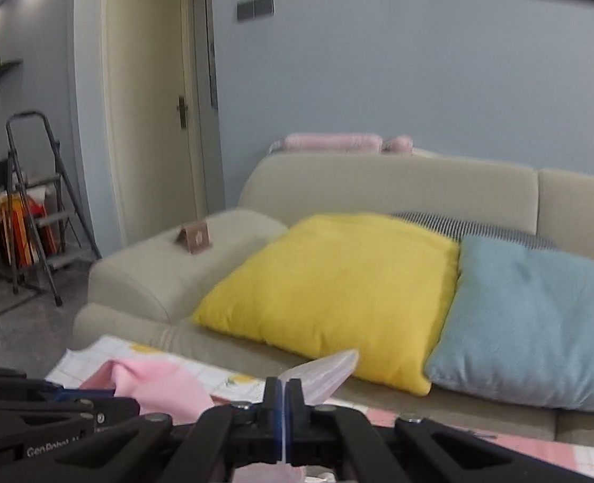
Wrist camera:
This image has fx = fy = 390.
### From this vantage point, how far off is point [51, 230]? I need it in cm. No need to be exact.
The camera is 214 centimetres from point [51, 230].

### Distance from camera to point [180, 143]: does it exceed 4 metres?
no

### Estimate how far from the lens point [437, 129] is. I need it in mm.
Depth: 1236 millimetres.

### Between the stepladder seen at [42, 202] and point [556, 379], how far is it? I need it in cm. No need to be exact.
260 centimetres or so.

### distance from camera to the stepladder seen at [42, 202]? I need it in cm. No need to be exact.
It's about 211 centimetres away.

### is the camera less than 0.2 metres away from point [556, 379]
no

